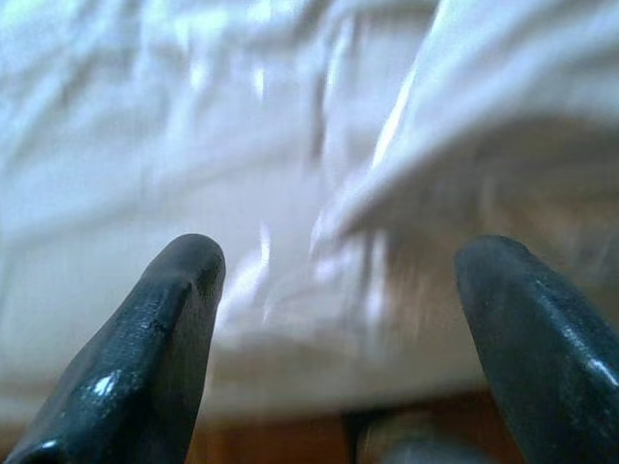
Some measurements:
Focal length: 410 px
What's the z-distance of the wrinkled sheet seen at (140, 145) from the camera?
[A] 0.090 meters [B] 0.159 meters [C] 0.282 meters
[C] 0.282 meters
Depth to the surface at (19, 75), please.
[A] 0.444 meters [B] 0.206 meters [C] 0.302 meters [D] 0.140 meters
[C] 0.302 meters
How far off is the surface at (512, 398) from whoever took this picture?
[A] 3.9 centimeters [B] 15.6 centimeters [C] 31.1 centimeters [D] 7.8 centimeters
[D] 7.8 centimeters
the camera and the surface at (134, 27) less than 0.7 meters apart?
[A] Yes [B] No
[A] Yes
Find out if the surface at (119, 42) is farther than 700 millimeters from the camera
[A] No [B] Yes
[A] No
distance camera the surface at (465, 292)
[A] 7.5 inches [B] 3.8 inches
[B] 3.8 inches
